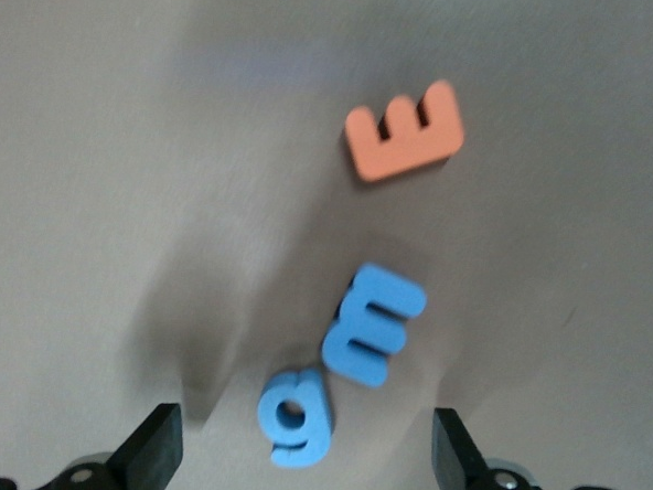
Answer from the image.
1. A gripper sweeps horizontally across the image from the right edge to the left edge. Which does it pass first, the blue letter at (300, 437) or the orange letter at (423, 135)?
the orange letter
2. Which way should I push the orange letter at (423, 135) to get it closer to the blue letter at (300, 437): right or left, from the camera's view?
left
